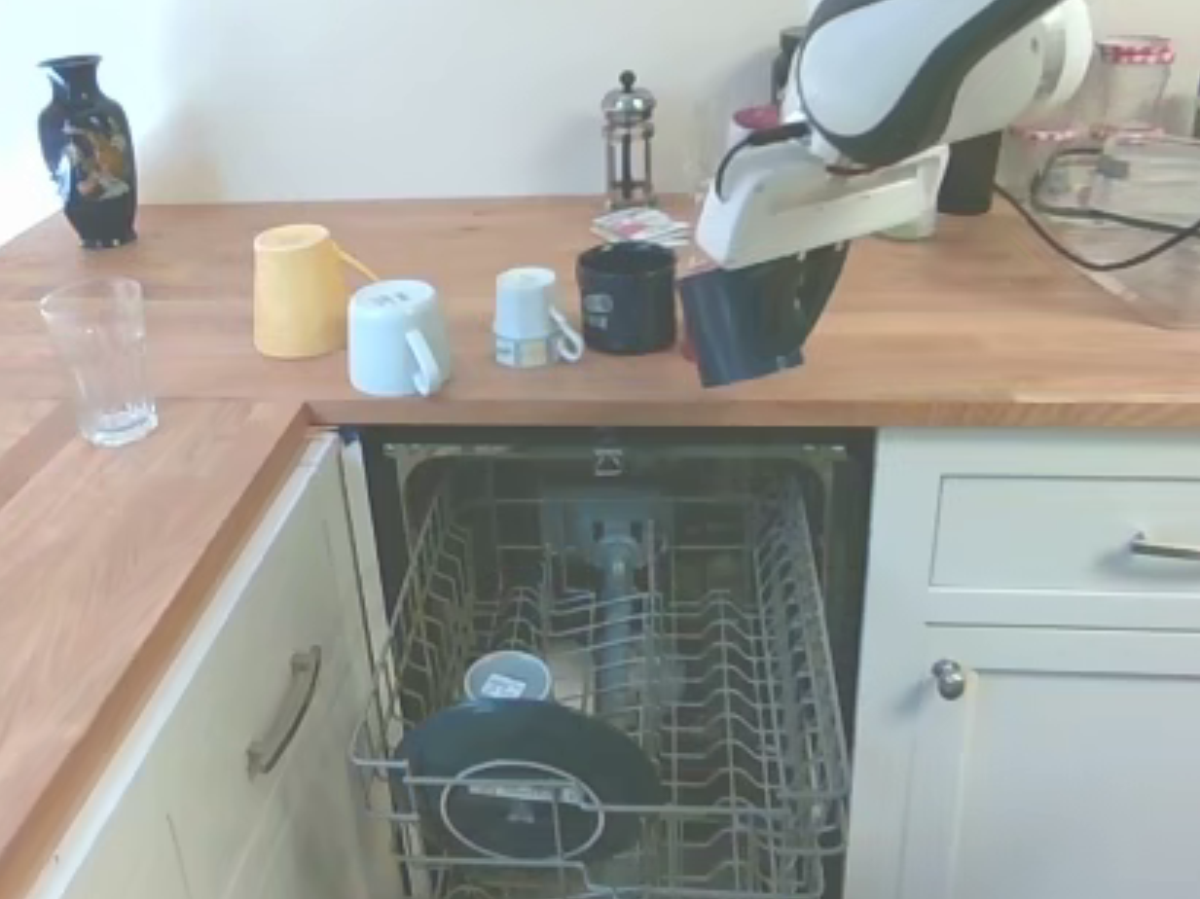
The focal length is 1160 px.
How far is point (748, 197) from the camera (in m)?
0.765
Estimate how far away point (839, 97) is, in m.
0.628
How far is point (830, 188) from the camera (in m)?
0.804
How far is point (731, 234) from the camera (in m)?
0.778
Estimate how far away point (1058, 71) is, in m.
0.653
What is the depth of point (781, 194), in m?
0.782
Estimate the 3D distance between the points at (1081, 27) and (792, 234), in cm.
22.2
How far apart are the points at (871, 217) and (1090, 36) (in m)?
0.209
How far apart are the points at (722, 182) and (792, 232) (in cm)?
7.4
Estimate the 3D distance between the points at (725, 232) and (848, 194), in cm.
10.2
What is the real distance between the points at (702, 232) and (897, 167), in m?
0.154
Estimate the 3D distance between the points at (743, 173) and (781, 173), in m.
0.026
